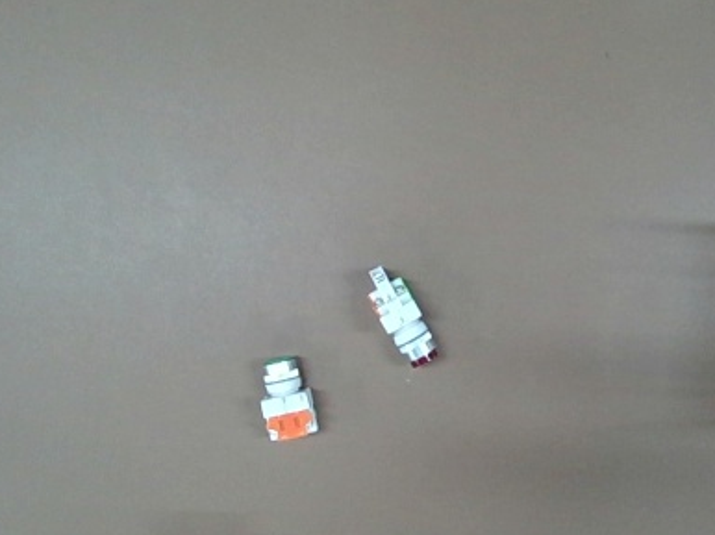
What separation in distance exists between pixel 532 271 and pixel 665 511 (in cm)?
23.5

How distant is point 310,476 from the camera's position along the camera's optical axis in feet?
1.922

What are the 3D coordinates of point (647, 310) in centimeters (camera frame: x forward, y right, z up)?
(57.5, 24.2, -3.5)

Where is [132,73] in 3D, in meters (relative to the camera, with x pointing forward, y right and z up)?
(0.600, -0.175, 0.152)

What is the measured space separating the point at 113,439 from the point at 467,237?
12.99 inches

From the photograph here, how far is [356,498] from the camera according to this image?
58.3cm

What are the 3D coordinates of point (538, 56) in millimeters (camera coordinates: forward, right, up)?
(586, 148, 172)

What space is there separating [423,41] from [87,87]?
26.7 centimetres

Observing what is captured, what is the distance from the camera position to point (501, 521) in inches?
22.69

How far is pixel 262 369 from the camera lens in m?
0.590

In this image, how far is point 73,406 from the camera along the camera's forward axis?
596 millimetres

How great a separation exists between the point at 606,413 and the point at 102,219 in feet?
1.439

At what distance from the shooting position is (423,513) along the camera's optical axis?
58.0 centimetres

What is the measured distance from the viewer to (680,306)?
574mm

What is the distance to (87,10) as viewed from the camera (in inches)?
23.73

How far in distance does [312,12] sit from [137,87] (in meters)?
0.150

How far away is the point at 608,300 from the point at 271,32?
34.8 cm

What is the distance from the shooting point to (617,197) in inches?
22.81
